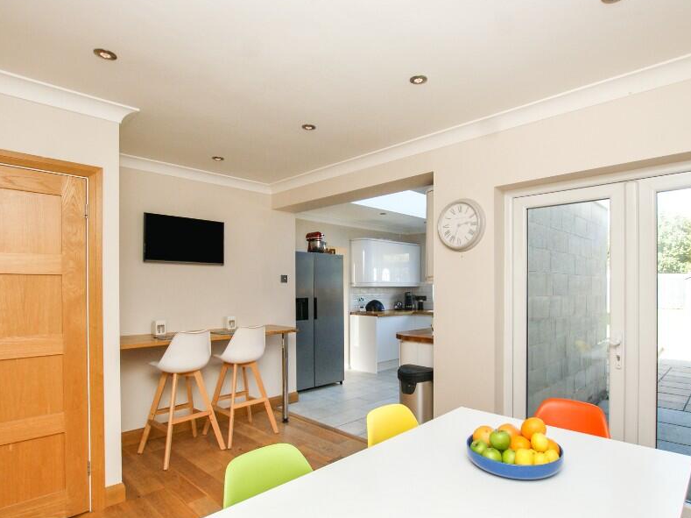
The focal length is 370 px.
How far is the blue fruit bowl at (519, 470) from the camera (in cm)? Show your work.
Edges: (466, 454), (562, 465)
Actual size: about 33.8 cm
Size in the image = sqrt((562 - 466)^2 + (465 - 454)^2) = 97 px
Depth = focal length * actual size / size in the image = 370 * 33.8 / 97 = 128.9 cm
